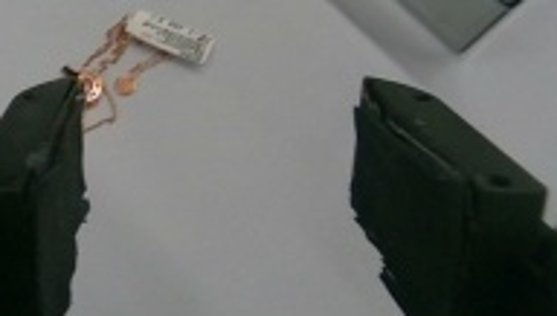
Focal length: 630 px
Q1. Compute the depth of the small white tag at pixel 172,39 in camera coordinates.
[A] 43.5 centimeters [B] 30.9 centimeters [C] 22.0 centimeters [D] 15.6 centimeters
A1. [C] 22.0 centimeters

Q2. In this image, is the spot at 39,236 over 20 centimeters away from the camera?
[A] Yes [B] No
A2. [B] No

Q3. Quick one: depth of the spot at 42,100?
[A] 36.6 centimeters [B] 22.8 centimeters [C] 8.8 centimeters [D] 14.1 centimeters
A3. [C] 8.8 centimeters

